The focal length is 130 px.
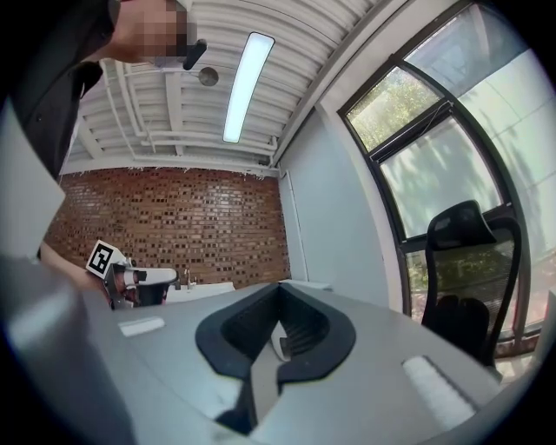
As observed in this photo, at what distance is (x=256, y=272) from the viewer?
5.348 feet

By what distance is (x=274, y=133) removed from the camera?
188.1cm

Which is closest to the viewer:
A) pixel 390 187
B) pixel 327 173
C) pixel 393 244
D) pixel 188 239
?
pixel 393 244

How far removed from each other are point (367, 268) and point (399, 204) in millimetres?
597

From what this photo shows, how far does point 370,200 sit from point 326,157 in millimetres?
657

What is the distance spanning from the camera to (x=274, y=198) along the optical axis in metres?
2.14

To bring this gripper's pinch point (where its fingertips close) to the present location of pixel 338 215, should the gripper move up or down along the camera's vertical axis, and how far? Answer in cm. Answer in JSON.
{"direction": "up", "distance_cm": 7.4}

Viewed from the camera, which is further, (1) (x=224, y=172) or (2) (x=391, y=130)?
(1) (x=224, y=172)

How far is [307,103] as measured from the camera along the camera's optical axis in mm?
1284

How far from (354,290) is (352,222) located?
0.56 meters

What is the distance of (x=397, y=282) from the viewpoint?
2.390ft

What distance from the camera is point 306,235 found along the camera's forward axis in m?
1.54

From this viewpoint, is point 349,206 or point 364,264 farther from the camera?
point 349,206

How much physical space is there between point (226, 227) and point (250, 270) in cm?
65.4

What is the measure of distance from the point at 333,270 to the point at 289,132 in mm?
1843

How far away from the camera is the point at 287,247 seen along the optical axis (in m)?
1.94

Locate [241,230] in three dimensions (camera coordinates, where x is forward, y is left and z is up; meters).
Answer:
(1.731, 0.555, -0.181)

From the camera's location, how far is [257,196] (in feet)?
6.59

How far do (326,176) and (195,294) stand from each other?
176.4cm

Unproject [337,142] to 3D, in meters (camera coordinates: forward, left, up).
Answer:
(1.055, -0.500, 0.681)

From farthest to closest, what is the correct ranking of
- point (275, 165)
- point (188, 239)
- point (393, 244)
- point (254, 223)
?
point (275, 165) > point (254, 223) > point (188, 239) > point (393, 244)

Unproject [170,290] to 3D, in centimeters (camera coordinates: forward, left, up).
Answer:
(103.7, 119.5, -78.3)

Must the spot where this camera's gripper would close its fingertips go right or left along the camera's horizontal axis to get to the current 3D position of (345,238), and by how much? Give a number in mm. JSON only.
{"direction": "right", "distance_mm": 535}

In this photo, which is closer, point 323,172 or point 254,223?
point 323,172

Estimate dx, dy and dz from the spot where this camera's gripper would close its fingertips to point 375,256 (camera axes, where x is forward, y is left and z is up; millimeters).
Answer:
(677, -655, -222)

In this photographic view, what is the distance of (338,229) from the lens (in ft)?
3.65

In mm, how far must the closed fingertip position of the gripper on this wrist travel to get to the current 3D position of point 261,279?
1726
